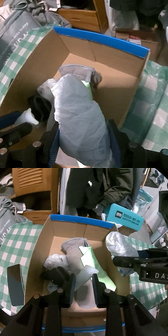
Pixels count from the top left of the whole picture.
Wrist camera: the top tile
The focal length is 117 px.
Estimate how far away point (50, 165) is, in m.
0.066
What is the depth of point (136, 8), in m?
0.348
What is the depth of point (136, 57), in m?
0.190
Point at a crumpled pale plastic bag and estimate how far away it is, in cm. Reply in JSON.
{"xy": [79, 114], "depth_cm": 9.1}
